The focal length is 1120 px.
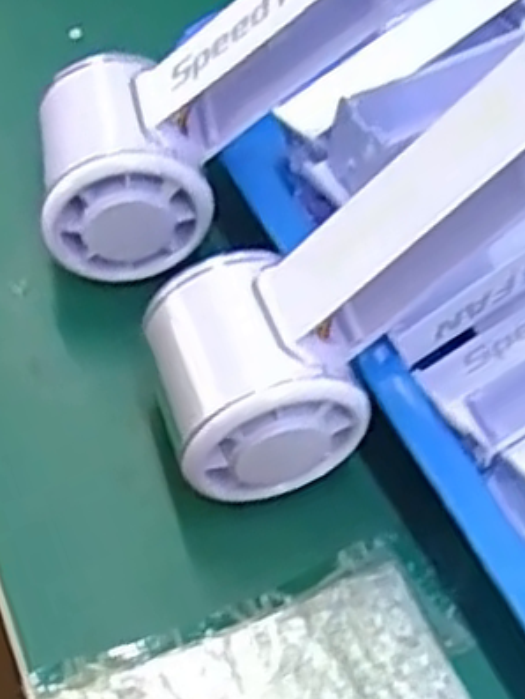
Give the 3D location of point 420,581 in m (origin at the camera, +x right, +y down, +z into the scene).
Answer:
(0.049, 0.072, 0.346)

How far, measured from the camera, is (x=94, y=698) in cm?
31.1

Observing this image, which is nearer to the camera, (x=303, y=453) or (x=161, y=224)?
(x=303, y=453)

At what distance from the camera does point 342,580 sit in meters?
0.341

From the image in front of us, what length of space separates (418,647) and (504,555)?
39mm

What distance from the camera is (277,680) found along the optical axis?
1.047 ft

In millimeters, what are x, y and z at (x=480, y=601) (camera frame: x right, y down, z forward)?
(66, 77, 341)

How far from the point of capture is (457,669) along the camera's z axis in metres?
0.329

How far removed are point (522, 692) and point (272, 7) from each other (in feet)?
0.725

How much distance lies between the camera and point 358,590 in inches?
13.35

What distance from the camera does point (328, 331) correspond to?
1.085ft

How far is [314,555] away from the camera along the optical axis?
13.69 inches

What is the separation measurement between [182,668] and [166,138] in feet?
0.562

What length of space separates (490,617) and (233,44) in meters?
0.196

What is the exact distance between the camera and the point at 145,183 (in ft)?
1.206

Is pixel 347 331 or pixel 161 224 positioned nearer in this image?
pixel 347 331

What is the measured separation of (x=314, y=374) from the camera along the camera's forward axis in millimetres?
320

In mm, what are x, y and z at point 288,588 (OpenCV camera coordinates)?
(8, 74, 340)

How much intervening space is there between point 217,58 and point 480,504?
16.4 centimetres

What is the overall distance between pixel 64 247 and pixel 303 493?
4.66 inches

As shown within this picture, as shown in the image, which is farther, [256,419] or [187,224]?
[187,224]
